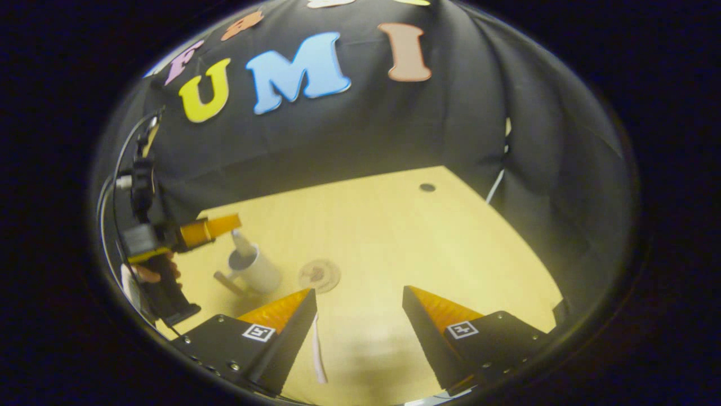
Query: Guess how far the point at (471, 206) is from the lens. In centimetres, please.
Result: Around 43.1 centimetres.
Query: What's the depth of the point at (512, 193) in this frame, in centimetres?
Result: Around 51.3 centimetres.
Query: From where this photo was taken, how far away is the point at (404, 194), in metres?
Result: Around 0.520 metres.
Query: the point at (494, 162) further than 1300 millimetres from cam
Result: No.
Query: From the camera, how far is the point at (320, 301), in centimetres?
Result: Around 28.5 centimetres.
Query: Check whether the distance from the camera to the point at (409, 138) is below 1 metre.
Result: Yes.
